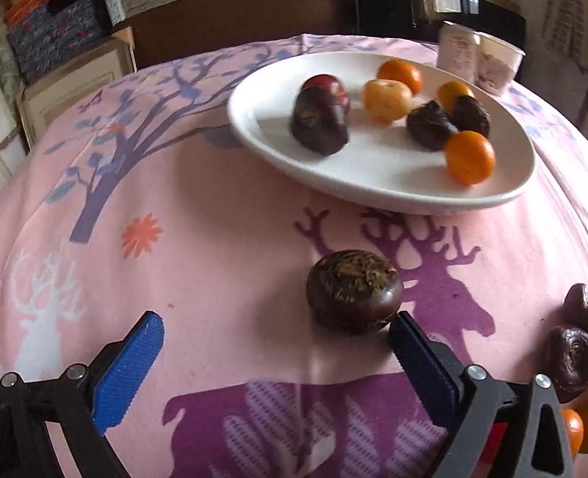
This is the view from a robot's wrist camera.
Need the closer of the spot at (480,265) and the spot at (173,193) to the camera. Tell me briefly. the spot at (480,265)
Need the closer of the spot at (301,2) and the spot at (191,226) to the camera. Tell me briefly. the spot at (191,226)
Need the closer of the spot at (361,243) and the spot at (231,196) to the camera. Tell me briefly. the spot at (361,243)
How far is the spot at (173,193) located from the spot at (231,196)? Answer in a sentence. The distance is about 44 millimeters.
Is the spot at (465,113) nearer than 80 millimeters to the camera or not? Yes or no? No.
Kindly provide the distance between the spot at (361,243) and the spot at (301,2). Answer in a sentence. I get 1060 millimeters.
